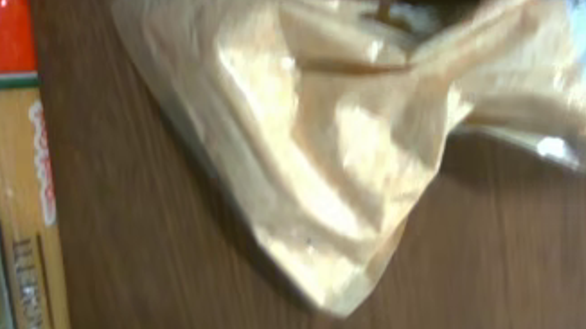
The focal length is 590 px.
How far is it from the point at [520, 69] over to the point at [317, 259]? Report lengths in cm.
Looks like 10.6 cm.
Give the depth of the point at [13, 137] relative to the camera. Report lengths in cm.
About 23.5 cm.
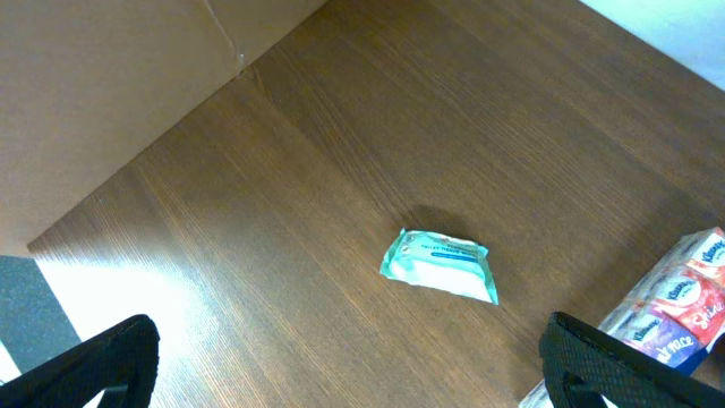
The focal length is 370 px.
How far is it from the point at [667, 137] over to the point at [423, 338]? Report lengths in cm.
Looks like 39.2 cm.
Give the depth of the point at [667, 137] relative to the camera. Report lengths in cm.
About 45.3 cm.
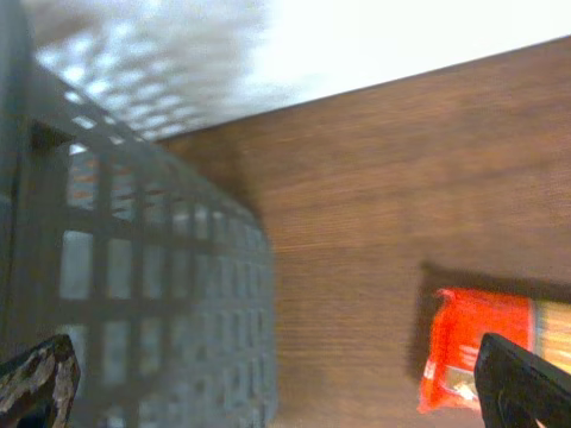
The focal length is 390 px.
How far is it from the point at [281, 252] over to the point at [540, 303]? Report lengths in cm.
Looks like 20.9 cm.
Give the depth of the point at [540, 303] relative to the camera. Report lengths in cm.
About 26.2 cm.
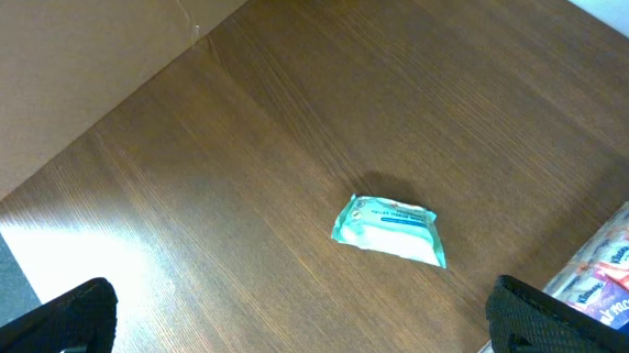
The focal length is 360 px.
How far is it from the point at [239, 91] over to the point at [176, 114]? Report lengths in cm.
Looks like 9.6 cm.
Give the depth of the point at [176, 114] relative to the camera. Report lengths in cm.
About 51.2 cm.
